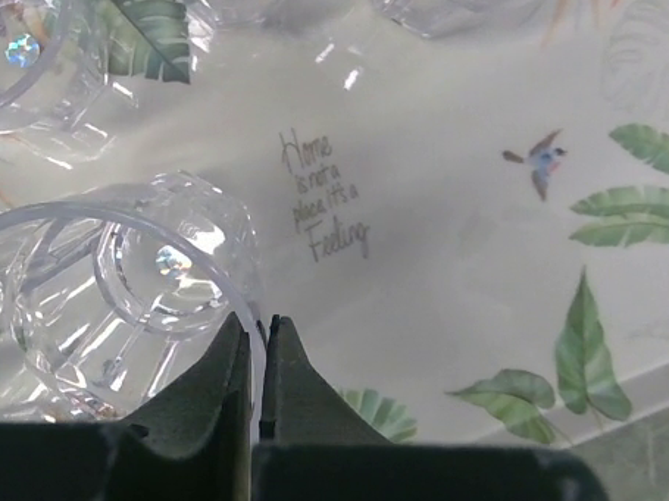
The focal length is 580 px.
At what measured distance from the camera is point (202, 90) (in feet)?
0.789

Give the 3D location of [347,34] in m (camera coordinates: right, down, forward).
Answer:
(0.005, -0.094, 0.252)

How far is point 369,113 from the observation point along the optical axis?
10.09 inches

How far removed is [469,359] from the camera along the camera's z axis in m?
0.278

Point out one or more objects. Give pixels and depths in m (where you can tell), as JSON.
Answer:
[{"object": "glass", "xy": [137, 285]}, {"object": "tray", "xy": [453, 197], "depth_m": 0.268}]

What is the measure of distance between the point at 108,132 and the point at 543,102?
0.195 meters

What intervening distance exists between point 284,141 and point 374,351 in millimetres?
103

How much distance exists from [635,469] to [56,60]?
1.125 feet

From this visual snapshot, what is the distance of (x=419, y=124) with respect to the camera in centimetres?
26.1

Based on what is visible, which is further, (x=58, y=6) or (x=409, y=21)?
(x=409, y=21)

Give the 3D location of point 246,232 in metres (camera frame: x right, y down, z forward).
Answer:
(-0.039, -0.008, 0.249)

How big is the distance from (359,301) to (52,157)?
14.6cm

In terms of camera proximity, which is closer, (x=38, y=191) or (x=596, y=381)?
(x=38, y=191)

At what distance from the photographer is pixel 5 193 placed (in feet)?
0.750

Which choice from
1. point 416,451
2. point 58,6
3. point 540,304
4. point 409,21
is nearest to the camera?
point 416,451

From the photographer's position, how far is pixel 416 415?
0.275 m

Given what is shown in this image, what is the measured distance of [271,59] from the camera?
0.245 meters

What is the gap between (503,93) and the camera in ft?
0.882
